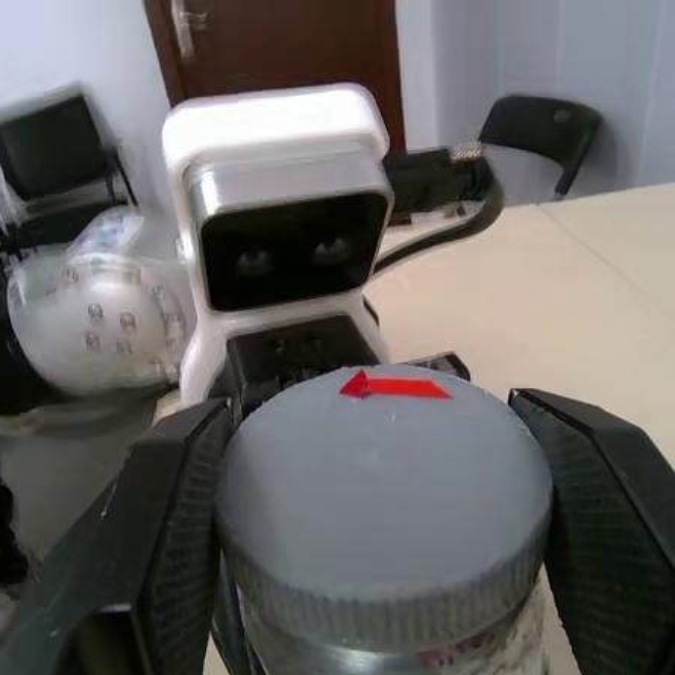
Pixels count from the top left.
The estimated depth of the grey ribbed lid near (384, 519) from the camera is 7.6cm.
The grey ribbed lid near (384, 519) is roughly 4.5cm across.
